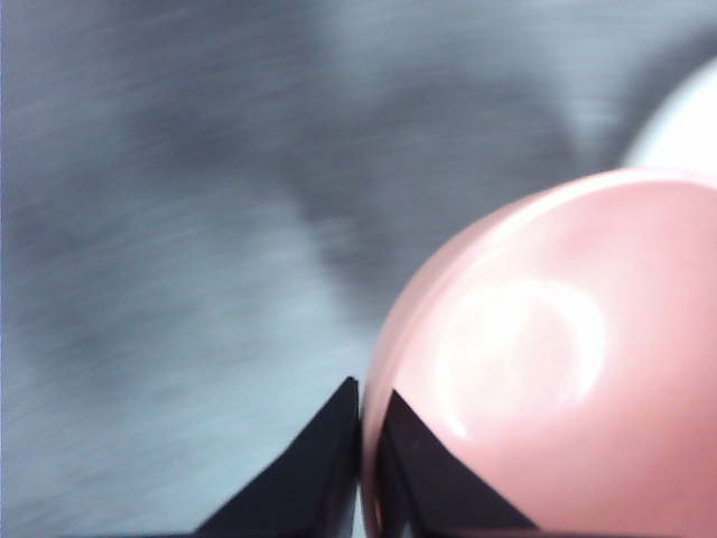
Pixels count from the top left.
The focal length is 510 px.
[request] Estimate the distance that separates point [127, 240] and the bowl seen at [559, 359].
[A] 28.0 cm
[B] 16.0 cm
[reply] [B] 16.0 cm
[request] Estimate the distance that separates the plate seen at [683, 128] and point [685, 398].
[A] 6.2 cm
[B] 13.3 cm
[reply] [B] 13.3 cm
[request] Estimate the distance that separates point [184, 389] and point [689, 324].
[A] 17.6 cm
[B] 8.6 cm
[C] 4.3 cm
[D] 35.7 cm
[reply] [A] 17.6 cm
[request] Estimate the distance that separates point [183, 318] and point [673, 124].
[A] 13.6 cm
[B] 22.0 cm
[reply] [B] 22.0 cm
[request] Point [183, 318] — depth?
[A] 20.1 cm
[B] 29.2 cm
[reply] [A] 20.1 cm
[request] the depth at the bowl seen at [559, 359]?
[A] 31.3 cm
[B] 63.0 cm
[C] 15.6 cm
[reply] [C] 15.6 cm
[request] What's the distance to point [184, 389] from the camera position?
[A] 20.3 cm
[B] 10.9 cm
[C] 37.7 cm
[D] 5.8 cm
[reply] [A] 20.3 cm
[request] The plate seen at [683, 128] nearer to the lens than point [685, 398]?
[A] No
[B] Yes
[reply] [A] No
